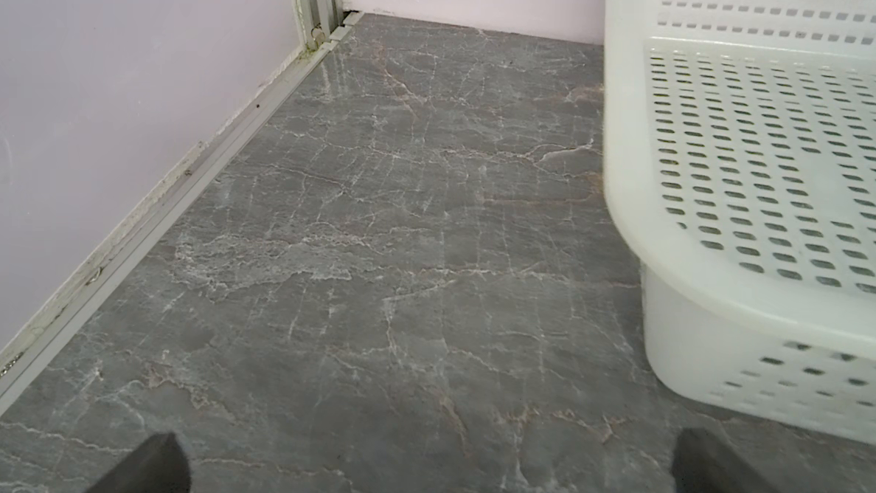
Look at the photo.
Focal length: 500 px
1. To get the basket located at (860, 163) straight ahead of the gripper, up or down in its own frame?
Shift down.
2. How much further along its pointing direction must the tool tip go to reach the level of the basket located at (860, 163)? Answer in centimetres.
Approx. 19.2 centimetres.
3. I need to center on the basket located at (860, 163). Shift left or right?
Right, I think.
